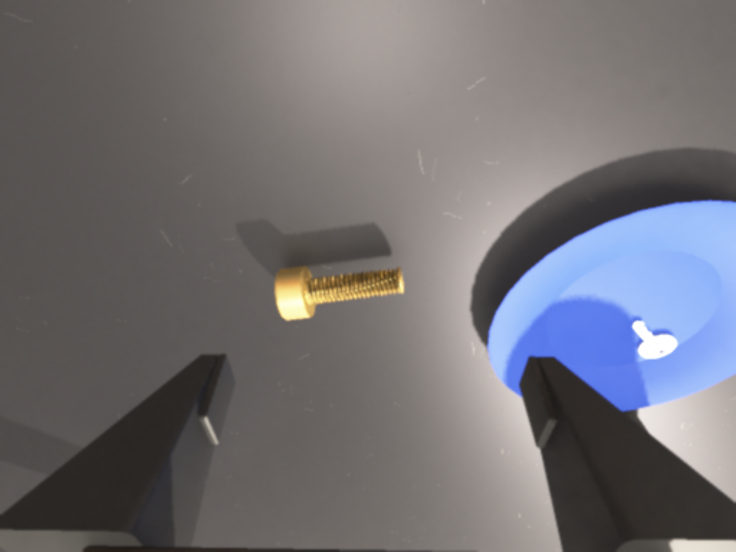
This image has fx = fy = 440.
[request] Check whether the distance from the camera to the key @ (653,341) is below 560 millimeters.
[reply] Yes
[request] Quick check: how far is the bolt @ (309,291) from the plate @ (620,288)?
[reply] 189 millimeters
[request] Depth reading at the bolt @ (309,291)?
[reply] 256 millimeters
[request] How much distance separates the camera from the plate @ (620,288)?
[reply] 272 millimeters
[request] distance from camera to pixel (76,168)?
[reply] 229 millimeters
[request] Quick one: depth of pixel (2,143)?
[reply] 220 millimeters
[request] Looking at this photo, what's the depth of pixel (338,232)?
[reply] 252 millimeters
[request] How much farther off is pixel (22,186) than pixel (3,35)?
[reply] 47 millimeters
